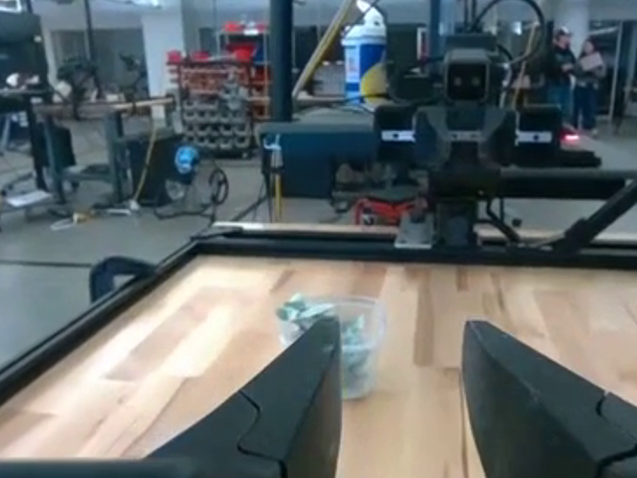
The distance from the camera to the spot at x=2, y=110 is 3179 mm.
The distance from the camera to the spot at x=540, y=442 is 70 mm.
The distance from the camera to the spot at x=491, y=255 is 556 mm.
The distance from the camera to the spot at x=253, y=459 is 57 mm.
